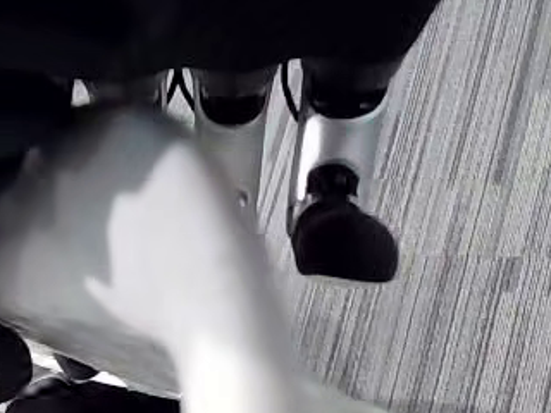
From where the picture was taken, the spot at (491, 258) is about 48.9 centimetres away.
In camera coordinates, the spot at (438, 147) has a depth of 57.5 centimetres.
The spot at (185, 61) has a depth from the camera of 8.0 centimetres.
